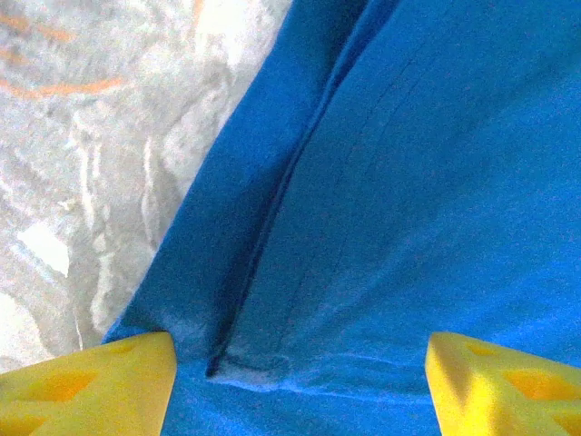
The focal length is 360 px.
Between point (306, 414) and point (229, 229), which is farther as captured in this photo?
point (306, 414)

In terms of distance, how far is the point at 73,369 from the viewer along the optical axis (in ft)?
0.23

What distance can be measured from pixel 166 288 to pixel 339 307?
0.05m

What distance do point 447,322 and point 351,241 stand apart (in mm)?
44

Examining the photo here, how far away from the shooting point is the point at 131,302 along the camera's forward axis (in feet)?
0.29

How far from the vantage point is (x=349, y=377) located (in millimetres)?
110

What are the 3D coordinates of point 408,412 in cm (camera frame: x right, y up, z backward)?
(4.0, -6.7, -12.3)

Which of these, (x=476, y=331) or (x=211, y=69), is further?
(x=476, y=331)

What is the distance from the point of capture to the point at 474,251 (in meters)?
0.11

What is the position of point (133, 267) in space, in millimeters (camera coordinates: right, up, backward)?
(-40, -12, -88)

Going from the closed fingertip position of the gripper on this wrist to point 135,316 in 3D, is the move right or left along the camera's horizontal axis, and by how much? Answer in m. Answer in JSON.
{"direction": "left", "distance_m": 0.041}

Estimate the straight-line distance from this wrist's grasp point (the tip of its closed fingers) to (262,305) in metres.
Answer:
0.02

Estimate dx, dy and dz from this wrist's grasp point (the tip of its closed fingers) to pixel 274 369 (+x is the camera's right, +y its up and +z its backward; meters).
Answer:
(-0.007, -0.008, -0.007)

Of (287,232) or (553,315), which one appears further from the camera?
(553,315)

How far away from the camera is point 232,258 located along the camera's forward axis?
0.299 feet

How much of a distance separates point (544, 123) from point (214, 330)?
10.6 centimetres

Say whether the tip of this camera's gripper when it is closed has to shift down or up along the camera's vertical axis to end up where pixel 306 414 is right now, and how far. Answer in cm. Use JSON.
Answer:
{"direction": "down", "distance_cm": 2.8}

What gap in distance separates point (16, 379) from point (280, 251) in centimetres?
6.0

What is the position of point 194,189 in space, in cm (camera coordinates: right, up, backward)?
(-2.4, 0.7, -8.4)

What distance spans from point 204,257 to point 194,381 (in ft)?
0.12

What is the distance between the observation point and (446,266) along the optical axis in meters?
0.11

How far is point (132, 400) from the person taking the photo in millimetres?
72

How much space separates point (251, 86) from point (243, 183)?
0.02 m

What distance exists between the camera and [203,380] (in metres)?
0.10

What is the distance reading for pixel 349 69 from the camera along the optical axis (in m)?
0.09
